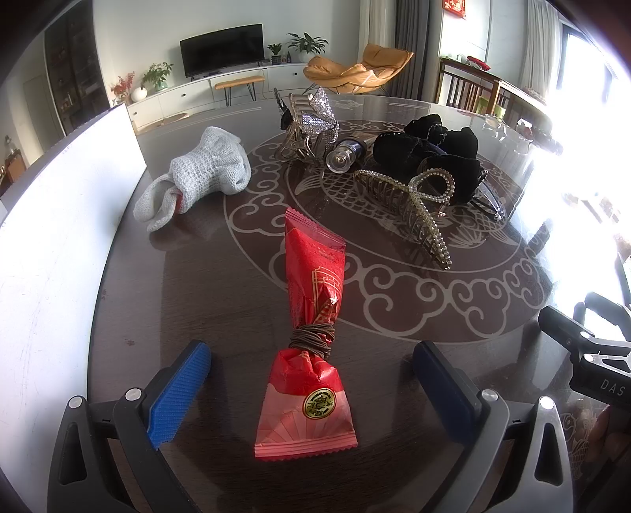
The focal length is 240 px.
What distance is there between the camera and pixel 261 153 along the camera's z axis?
0.797 ft

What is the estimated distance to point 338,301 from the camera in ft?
0.354

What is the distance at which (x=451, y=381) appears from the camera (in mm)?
73

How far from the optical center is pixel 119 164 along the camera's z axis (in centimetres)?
18.0

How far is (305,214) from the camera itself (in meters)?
0.179

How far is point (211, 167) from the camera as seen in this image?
172mm

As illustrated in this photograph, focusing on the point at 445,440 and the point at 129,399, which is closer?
the point at 129,399

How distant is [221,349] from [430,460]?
123 millimetres

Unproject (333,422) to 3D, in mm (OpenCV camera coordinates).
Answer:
(10, 58, 83)

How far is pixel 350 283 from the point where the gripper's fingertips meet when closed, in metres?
0.040

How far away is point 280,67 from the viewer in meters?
1.891

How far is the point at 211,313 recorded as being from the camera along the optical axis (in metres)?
0.131

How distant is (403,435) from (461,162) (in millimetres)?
197

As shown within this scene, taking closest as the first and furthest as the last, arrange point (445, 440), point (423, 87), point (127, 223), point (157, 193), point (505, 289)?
point (445, 440) < point (505, 289) < point (157, 193) < point (127, 223) < point (423, 87)

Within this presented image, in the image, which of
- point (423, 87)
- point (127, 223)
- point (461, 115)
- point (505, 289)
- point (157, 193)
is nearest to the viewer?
point (505, 289)

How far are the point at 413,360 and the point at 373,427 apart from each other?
39 mm

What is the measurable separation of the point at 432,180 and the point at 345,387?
16.0cm

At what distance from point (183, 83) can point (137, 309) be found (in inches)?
117.30

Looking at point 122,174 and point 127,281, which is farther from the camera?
point 122,174

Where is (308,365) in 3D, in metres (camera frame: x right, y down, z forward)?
(0.000, 0.034, 0.088)

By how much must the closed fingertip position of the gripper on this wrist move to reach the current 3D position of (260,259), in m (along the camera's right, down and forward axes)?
(-0.031, -0.044, 0.023)

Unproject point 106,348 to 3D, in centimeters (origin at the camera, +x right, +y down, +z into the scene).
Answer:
(-13.4, 4.9, 11.4)

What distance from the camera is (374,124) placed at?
306 mm

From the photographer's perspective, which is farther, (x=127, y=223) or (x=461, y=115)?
(x=461, y=115)

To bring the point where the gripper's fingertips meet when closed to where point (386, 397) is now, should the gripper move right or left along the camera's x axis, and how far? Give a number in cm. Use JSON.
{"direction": "right", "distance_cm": 3.8}

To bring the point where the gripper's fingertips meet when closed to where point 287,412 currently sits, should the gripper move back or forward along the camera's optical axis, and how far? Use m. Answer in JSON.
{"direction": "back", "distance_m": 0.051}

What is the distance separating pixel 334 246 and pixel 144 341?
12.7 cm
